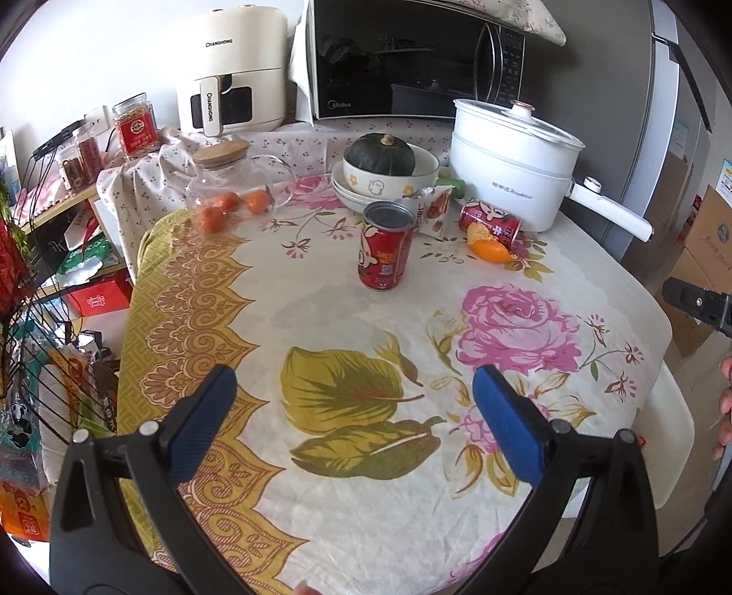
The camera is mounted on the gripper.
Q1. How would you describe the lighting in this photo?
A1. Bright and fairly even

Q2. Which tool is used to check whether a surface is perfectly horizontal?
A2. A spirit level

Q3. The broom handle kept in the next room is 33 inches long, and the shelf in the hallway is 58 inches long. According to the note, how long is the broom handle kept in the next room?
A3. The broom handle is 33 inches long.

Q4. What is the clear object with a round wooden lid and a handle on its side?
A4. A glass pitcher or teapot

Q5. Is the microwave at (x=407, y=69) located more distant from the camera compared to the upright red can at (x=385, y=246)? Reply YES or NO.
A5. YES

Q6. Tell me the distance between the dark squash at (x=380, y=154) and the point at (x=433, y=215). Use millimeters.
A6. roughly 112 mm

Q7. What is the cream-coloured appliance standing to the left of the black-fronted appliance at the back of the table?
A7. It is an air fryer with a front handle.

